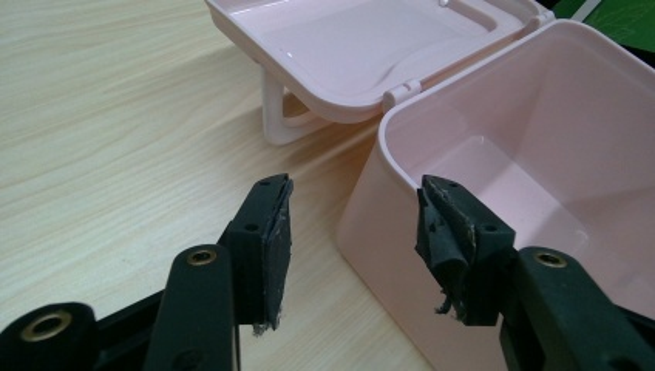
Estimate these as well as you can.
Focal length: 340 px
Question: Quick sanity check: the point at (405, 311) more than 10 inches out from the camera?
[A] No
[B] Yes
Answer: [A] No

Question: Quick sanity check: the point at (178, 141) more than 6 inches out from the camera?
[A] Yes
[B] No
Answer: [A] Yes

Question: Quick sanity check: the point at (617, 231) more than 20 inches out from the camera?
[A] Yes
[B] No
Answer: [B] No

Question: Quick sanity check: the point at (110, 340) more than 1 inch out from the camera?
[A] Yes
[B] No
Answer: [A] Yes

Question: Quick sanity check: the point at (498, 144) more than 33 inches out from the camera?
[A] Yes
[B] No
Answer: [B] No

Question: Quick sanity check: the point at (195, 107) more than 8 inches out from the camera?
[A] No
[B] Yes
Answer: [B] Yes

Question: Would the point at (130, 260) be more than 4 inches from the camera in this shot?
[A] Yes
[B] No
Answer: [A] Yes

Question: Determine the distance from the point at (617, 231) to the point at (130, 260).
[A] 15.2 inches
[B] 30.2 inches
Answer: [A] 15.2 inches

